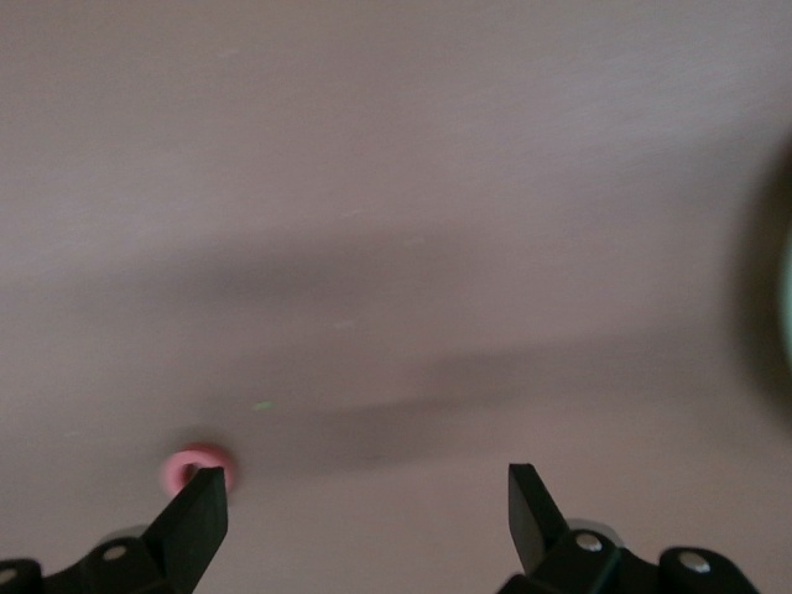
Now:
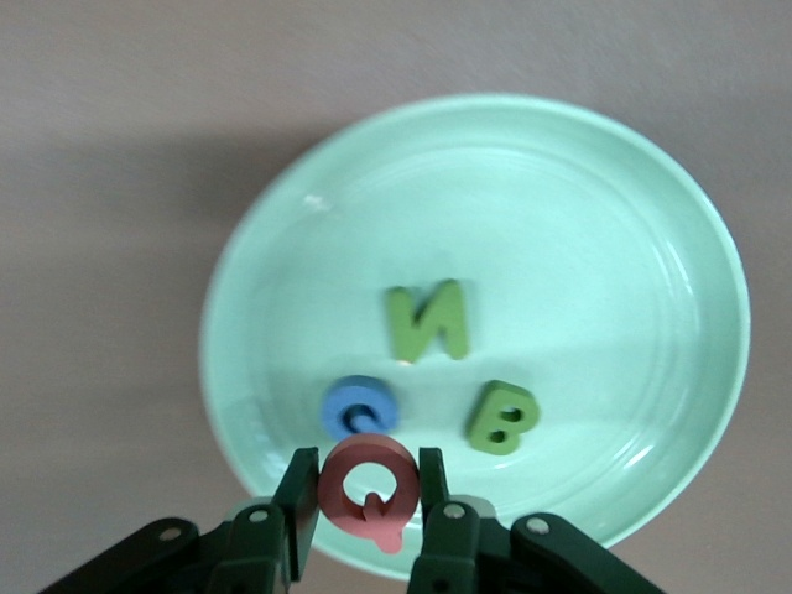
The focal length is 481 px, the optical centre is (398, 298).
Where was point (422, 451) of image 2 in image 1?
on the gripper
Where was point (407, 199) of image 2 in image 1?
out of view
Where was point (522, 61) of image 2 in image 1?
out of view
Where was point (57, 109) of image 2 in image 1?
[627, 76]
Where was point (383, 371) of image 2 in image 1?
out of view
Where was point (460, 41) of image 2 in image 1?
out of view
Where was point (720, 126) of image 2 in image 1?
out of view
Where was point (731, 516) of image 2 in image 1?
out of view
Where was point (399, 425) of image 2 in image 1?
out of view
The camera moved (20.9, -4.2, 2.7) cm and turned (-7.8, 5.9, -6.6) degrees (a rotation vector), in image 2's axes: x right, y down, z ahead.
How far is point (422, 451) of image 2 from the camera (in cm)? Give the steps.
Same point in image 1: it moves with the camera, so can't triangulate
Depth ≈ 15.6 cm
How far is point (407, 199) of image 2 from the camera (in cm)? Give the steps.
Same point in image 1: out of view, so can't triangulate
Depth ≈ 17.3 cm
